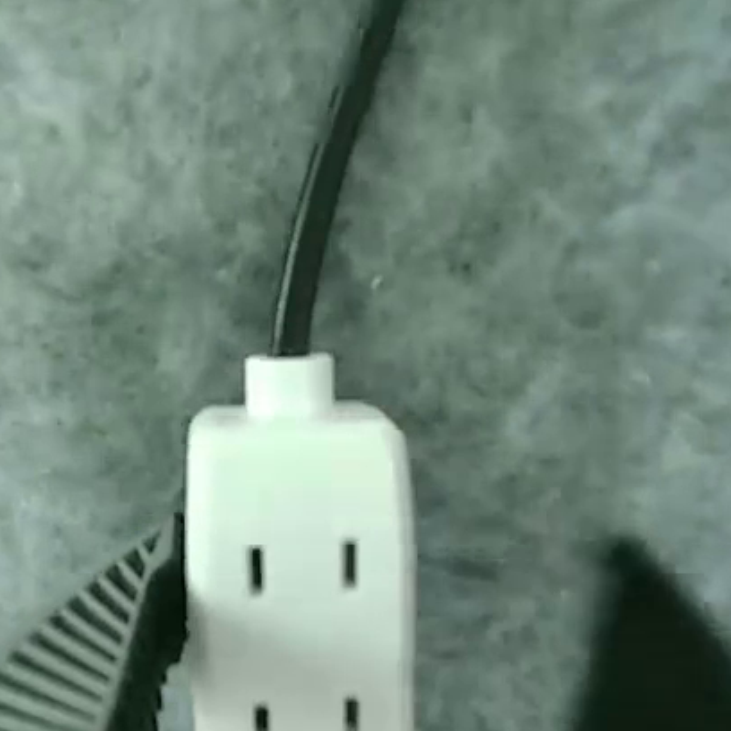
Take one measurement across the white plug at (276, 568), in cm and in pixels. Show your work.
Real span: about 2.7 cm
Endpoints: (186, 571), (412, 564)
Span in the image = sqrt((412 - 186)^2 + (571 - 564)^2) = 226 px
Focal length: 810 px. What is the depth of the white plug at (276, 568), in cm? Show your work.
Distance = focal length * real span / span in the image = 810 * 2.7 / 226 = 9.7 cm
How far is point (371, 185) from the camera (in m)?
0.099
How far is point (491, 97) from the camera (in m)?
0.093
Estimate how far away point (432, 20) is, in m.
0.090
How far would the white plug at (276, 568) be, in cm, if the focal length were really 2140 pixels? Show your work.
Distance = focal length * real span / span in the image = 2140 * 2.7 / 226 = 25.6 cm
